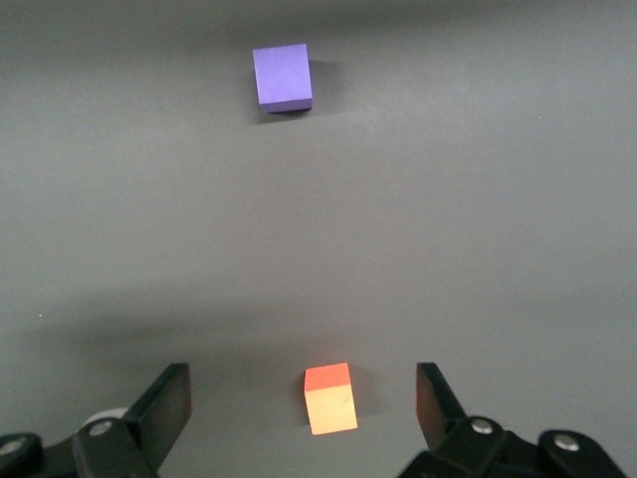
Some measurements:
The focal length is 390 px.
Prompt: Would a 8 cm slot accommodate the orange block at (x=328, y=383) widthwise? (Y/N)
Response: Y

Prompt: What's the depth of the purple block at (x=282, y=67) in this frame? In cm, please. Round it. Just the number.
Response: 44

Prompt: What's the depth of the orange block at (x=328, y=383) in this frame? In cm, please. Round it. Just the number.
Response: 51

